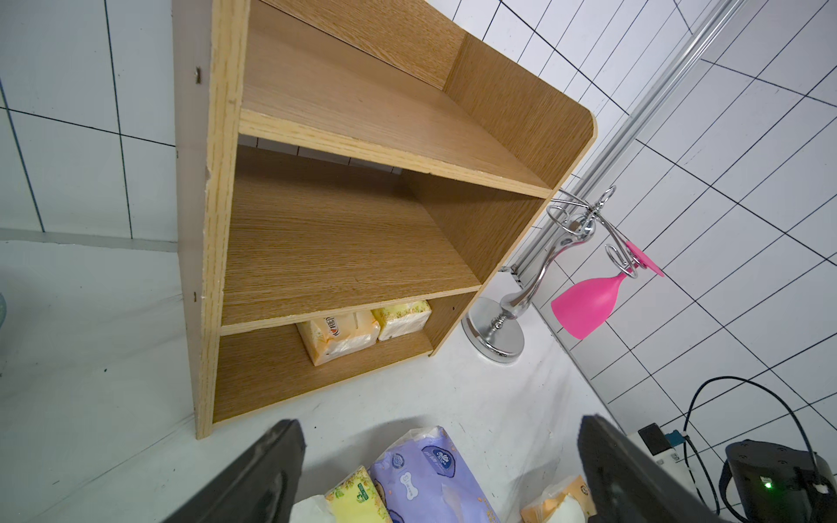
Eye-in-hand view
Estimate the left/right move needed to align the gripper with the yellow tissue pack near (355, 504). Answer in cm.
Left: 7.2 centimetres
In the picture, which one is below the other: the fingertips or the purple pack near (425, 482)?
The purple pack near (425, 482)
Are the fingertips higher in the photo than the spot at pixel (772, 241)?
No
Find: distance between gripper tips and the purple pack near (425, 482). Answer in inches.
Approx. 10.7 inches
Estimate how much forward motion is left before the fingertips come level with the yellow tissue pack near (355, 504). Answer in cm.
Approx. 8.7 centimetres
